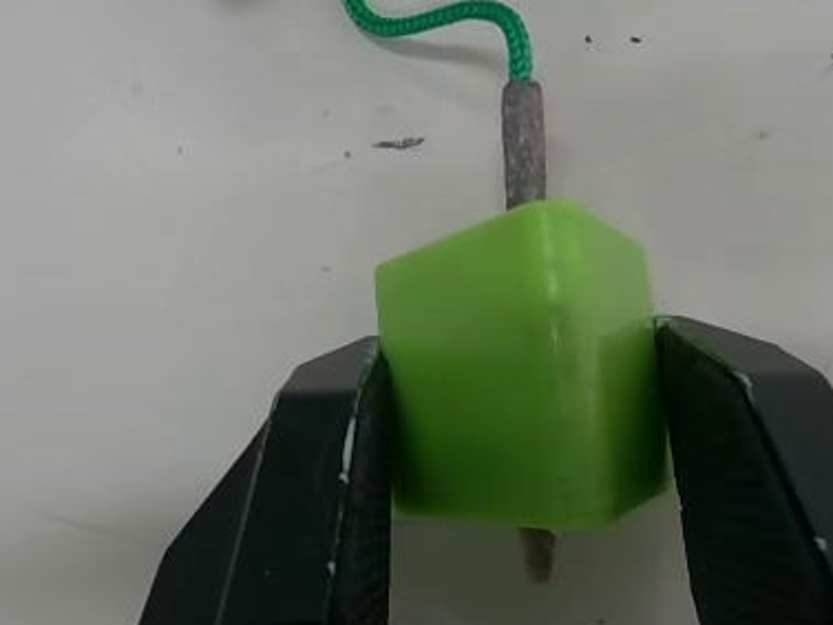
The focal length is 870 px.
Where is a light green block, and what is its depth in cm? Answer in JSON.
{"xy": [524, 363], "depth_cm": 8.1}
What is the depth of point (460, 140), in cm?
11.3
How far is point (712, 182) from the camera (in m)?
0.105
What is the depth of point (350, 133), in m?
0.115
